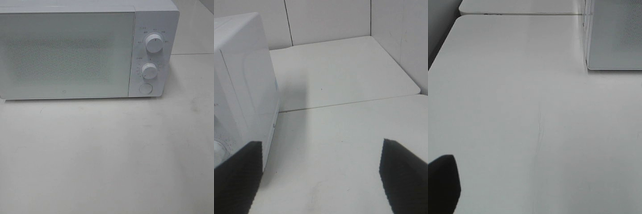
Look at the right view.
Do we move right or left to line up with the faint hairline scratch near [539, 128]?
left
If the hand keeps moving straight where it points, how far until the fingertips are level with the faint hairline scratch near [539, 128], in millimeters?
about 308 mm
